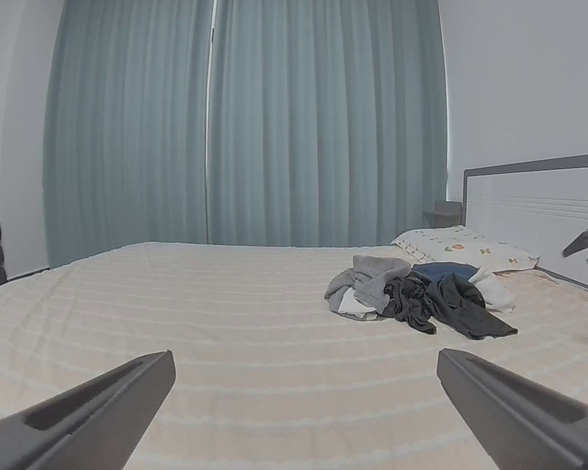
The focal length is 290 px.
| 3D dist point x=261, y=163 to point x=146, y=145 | 91 cm. |
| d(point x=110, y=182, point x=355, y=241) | 194 cm. |
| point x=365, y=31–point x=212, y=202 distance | 165 cm. |
